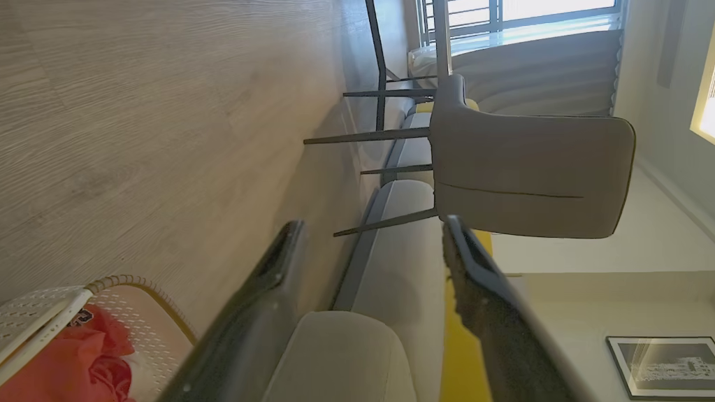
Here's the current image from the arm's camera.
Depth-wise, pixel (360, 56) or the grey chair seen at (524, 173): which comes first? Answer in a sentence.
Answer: Pretty sure it's the grey chair seen at (524, 173).
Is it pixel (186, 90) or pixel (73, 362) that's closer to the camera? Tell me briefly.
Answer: Looks like pixel (73, 362).
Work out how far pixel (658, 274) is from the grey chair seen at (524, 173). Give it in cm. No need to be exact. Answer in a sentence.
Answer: My estimate is 227 centimeters.
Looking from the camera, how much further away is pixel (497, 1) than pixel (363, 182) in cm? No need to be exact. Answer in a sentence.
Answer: I'd say 159 centimeters.
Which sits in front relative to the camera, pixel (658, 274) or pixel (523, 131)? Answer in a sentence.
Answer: Pixel (523, 131) is nearer.
